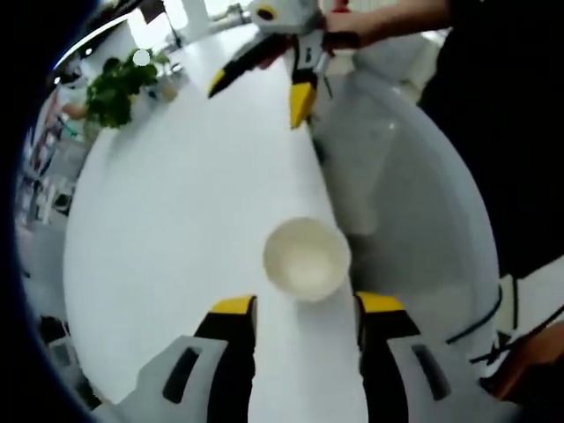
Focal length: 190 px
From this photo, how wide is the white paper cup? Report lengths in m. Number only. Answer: 0.075
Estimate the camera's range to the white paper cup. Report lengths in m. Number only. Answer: 0.161
